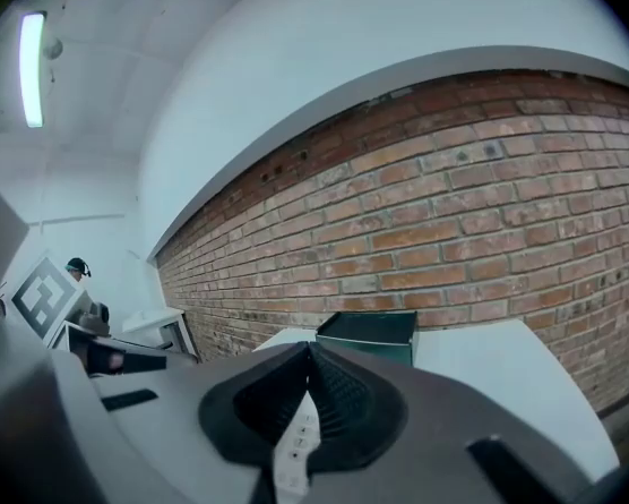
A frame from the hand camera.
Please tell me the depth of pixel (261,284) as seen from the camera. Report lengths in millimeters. 730 millimeters
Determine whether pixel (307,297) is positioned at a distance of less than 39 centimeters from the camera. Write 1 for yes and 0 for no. 0
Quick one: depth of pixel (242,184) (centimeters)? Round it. 73 centimeters
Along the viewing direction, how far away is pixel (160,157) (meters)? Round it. 1.07 meters
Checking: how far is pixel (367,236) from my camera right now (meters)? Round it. 0.49 meters
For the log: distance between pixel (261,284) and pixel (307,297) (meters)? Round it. 0.24 meters
